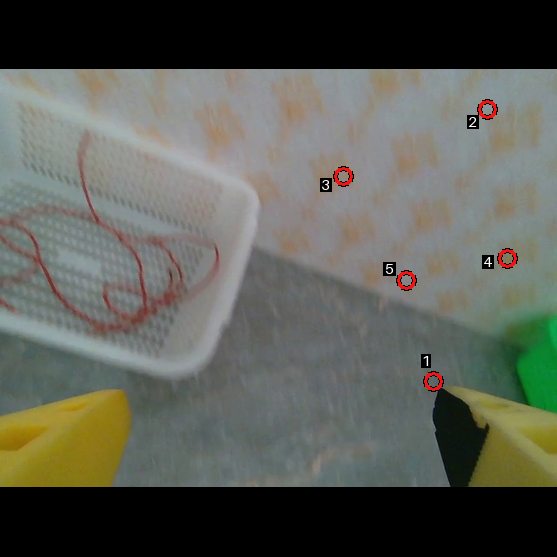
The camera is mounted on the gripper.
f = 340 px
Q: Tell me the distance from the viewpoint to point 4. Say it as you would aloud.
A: Four hundred seventy-three millimetres.
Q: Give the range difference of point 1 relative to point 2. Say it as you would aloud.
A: One hundred fifty-six millimetres.
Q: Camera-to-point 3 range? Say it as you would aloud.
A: Four hundred seventeen millimetres.
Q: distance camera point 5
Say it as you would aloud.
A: Five hundred thirty-three millimetres.
